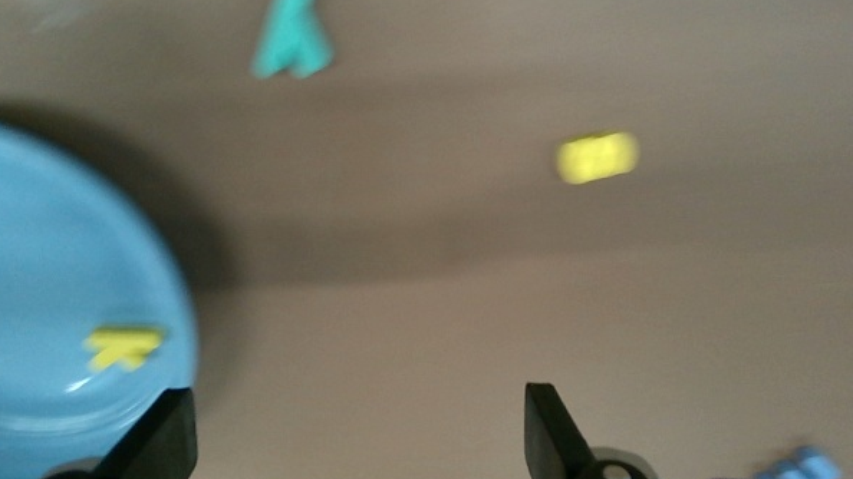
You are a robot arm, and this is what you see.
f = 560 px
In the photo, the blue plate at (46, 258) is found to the left of the gripper.
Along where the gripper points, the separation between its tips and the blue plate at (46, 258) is 3.5 inches.
